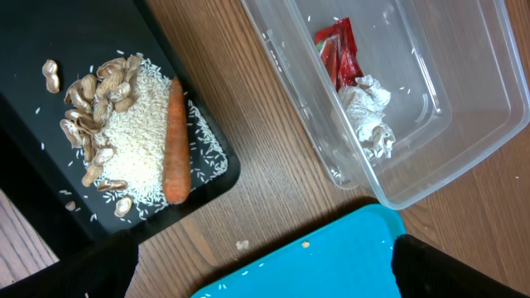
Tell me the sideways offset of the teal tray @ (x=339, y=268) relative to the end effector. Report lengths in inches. 3.8in right
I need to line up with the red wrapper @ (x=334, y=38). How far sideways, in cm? 7.3cm right
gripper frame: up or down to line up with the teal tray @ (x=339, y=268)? Down
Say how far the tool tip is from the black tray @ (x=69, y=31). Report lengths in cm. 28.5cm
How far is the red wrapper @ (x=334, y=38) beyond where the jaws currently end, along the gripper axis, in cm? 24.3cm
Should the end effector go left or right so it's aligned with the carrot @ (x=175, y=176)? Left
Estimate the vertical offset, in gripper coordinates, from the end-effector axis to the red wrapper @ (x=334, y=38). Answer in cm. 5.3cm up
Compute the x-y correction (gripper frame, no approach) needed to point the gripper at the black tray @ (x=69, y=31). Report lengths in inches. 7.4in left, 2.4in up
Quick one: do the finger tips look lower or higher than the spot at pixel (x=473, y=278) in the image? Higher
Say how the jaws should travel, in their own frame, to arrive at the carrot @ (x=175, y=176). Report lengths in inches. 3.5in left, 2.6in down, 6.1in forward
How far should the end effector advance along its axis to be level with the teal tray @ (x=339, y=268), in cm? 17.8cm
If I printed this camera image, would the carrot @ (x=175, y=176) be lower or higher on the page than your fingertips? Higher
